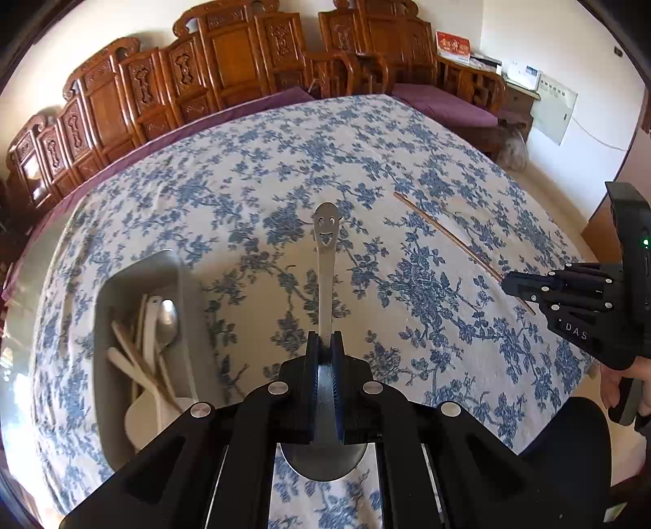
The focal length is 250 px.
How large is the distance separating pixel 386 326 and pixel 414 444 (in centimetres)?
17.0

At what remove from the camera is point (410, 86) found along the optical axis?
0.976 metres

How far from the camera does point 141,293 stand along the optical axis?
0.241m

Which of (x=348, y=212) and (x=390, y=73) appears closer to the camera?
(x=348, y=212)

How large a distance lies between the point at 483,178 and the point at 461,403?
36.2 cm

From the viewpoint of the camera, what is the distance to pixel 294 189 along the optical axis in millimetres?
336

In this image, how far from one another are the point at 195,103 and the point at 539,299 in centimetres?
138.7

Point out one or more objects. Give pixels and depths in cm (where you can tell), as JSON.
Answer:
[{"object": "grey tray", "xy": [138, 281], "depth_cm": 22.7}, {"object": "smiley-handled spoon", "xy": [325, 260]}]

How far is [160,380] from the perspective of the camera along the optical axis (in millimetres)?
183

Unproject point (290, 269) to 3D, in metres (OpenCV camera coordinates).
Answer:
(-0.036, -0.007, 0.261)

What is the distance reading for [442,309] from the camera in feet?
0.739

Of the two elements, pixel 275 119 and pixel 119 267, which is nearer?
pixel 119 267

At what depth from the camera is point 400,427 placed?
61mm

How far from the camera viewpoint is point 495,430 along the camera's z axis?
0.503 ft

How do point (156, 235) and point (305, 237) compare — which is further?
point (156, 235)

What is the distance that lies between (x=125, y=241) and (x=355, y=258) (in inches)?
14.34

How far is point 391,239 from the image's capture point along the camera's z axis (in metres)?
0.276

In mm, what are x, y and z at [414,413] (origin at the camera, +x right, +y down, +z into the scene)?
(28, 42, 66)
